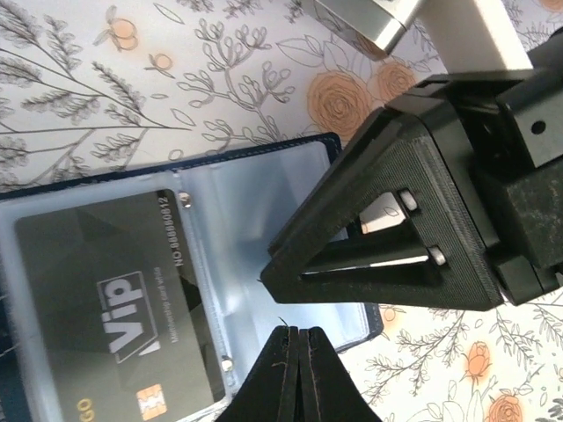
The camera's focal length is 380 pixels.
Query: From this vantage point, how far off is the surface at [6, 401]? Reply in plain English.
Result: From the lens, the surface at [6, 401] is about 13.2 centimeters away.
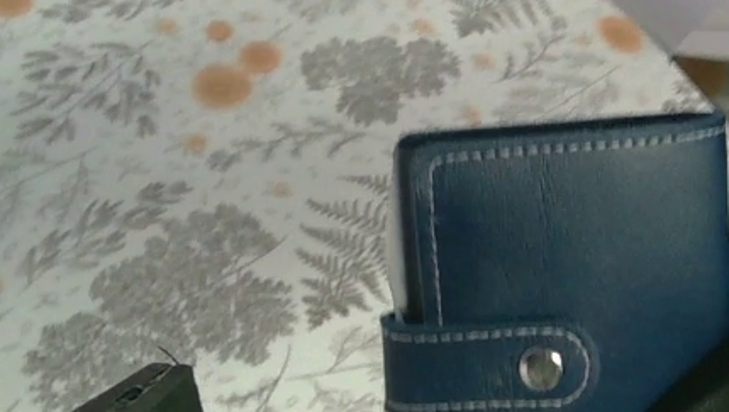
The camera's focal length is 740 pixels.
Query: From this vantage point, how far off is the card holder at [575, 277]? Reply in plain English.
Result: From the lens, the card holder at [575, 277] is about 16.4 centimeters away.
